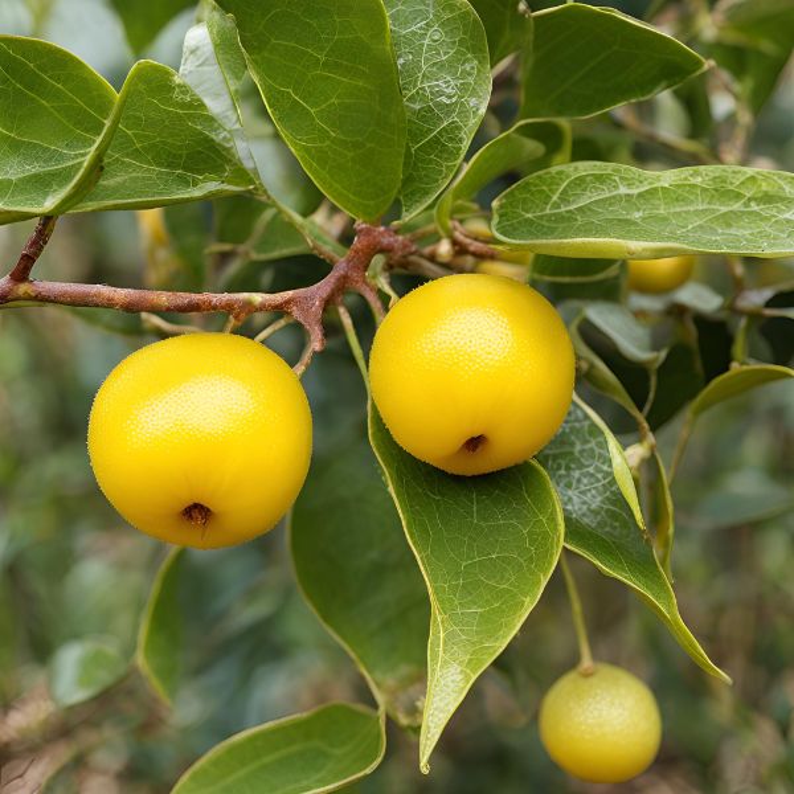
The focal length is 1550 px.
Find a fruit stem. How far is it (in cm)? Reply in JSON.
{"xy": [577, 619], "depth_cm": 26.0}
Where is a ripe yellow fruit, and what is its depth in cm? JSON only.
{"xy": [200, 440], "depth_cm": 19.2}
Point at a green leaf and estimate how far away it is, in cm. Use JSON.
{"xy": [470, 564], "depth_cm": 20.3}
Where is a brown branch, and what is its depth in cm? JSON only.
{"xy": [33, 249], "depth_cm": 20.2}
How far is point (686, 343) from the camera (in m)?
0.281
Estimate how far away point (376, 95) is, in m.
0.202
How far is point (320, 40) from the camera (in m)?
0.198
